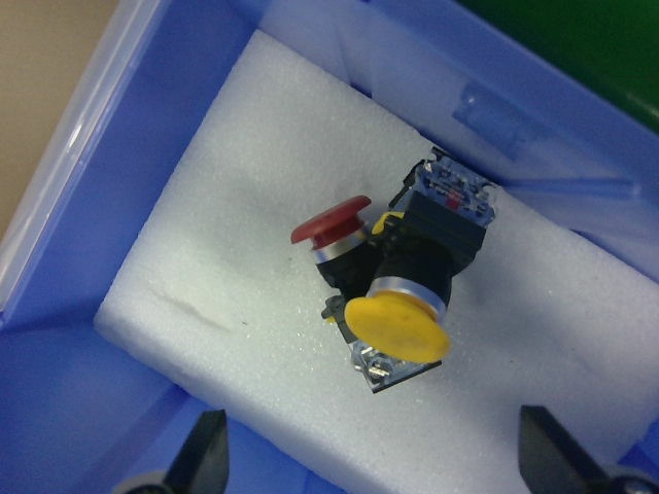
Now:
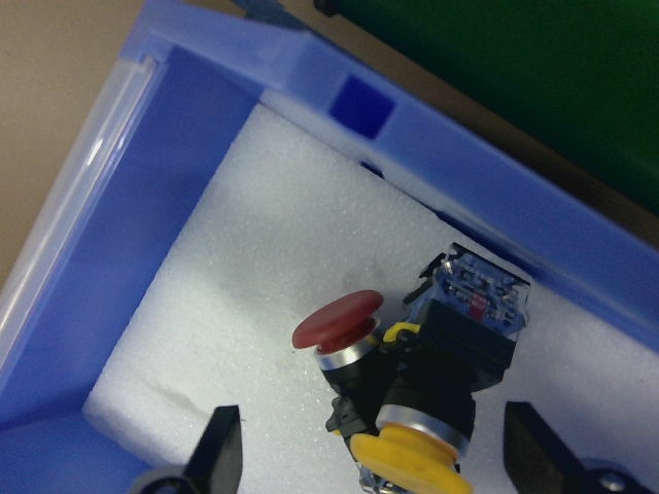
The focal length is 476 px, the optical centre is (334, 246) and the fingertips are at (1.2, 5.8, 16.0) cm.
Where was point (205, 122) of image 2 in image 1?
[209, 44]
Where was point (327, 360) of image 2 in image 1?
[322, 254]
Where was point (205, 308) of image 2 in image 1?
[209, 220]
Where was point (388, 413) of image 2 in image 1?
[378, 283]
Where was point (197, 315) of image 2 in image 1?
[201, 227]
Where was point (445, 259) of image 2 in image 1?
[425, 162]
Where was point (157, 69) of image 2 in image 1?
out of view
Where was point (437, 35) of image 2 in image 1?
out of view
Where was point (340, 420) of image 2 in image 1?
[334, 309]
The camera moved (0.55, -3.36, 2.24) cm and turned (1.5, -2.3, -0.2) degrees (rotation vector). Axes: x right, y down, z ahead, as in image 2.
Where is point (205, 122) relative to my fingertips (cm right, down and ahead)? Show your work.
In image 1: (209, 44)
Lens distortion: small
Corrected for the turn = (209, 44) rotated by (-1.5, 2.3, 0.2) degrees = (231, 60)
Shift in y = 60 − 122 = -62 px
Pixels from centre = 60 − 246 = -186 px
Depth = (focal length × move down − pixels from centre × move ahead) ÷ shift = (476 × (-3.36) − (-186) × 2.24) ÷ (-62) = (-1599.36 − (-416.64)) ÷ (-62) = -1182.72 ÷ (-62) = 19.1 cm
Right of the camera = (x − centre x) × depth ÷ focal length = (205 − 334) × 19.1 ÷ 476 = -5.2 cm
Down from the camera = (y − centre y) × depth ÷ focal length = (122 − 246) × 19.1 ÷ 476 = -5.0 cm
Offset = (right, down, depth) − fingertips = (-5.2, -5.0, 19.1) − (1.2, 5.8, 16.0) = (-6.4, -10.8, 3.1) cm
Between the fingers? no
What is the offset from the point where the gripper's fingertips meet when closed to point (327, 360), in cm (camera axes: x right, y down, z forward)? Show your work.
In image 1: (322, 254)
Lens distortion: small
Corrected for the turn = (322, 254) rotated by (-1.5, 2.3, 0.2) degrees = (341, 266)
Shift in y = 266 − 360 = -94 px
Pixels from centre = 266 − 246 = 20 px
Depth = (focal length × move down − pixels from centre × move ahead) ÷ shift = (476 × (-3.36) − 20 × 2.24) ÷ (-94) = (-1599.36 − 44.8) ÷ (-94) = -1644.16 ÷ (-94) = 17.5 cm
Right of the camera = (x − centre x) × depth ÷ focal length = (327 − 334) × 17.5 ÷ 476 = -0.3 cm
Down from the camera = (y − centre y) × depth ÷ focal length = (360 − 246) × 17.5 ÷ 476 = 4.2 cm
Offset = (right, down, depth) − fingertips = (-0.3, 4.2, 17.5) − (1.2, 5.8, 16.0) = (-1.5, -1.6, 1.5) cm
Between the fingers? no
